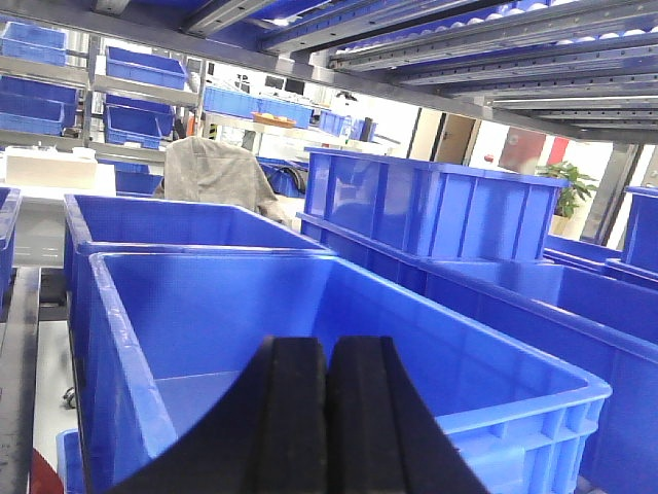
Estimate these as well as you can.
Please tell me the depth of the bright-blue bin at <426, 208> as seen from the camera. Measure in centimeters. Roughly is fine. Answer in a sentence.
In this image, the depth of the bright-blue bin at <426, 208> is roughly 83 centimeters.
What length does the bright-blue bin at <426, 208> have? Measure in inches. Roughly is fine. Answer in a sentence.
The true length of the bright-blue bin at <426, 208>, not its pixel size, is 20 inches.
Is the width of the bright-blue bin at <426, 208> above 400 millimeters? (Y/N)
N.
